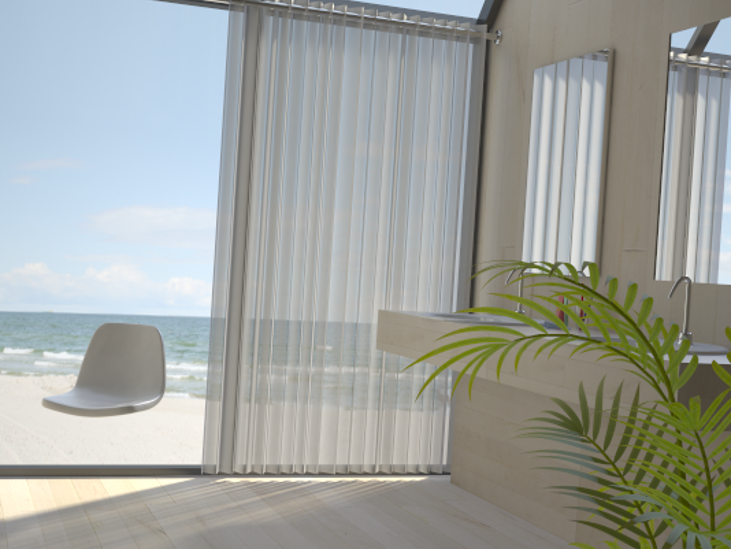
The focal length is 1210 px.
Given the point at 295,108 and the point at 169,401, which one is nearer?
the point at 295,108

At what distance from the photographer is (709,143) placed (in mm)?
3935

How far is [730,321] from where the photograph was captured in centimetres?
376

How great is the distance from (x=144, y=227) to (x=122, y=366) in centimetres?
1057

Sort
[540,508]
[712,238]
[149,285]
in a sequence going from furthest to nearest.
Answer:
[149,285] → [540,508] → [712,238]

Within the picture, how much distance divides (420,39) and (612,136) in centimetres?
131

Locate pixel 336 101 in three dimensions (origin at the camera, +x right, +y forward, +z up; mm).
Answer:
(-127, 5363, 760)

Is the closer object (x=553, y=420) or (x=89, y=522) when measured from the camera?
(x=553, y=420)

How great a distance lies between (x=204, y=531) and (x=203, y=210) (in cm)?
1136

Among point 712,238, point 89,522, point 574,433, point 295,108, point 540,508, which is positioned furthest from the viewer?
point 295,108

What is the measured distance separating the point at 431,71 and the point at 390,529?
2.12 m

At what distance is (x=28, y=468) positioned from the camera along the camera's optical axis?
5.10 metres

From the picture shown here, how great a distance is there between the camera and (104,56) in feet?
49.8

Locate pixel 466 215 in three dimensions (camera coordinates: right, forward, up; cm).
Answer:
(47, 558, 27)

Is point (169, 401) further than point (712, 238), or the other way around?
point (169, 401)

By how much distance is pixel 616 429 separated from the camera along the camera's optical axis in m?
4.13

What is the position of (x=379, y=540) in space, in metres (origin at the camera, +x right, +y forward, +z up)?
(0.05, 4.29, -0.94)

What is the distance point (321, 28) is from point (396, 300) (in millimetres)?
1256

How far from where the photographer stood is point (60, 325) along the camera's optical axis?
1513 centimetres

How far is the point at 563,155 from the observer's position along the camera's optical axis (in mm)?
4864

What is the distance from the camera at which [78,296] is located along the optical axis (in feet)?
49.7

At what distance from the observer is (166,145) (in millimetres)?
15326

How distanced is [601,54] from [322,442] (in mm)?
2101
